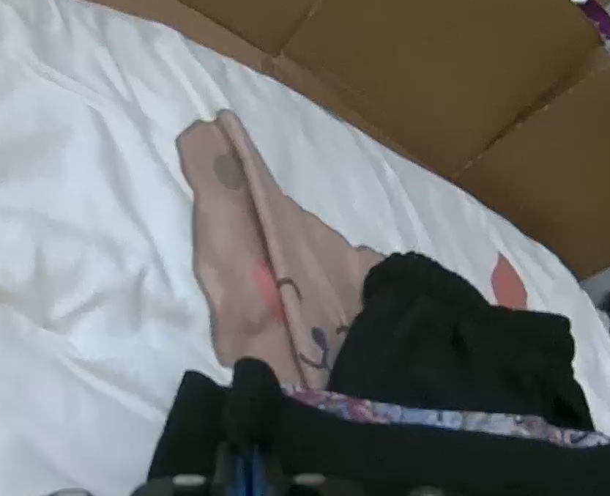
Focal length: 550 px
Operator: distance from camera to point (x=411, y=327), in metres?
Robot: Looks like 0.253 m.
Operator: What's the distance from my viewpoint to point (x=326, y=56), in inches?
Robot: 18.3 in.
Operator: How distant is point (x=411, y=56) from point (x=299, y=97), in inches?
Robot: It comes to 5.0 in.
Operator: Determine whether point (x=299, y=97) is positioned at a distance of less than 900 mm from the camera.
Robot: Yep.
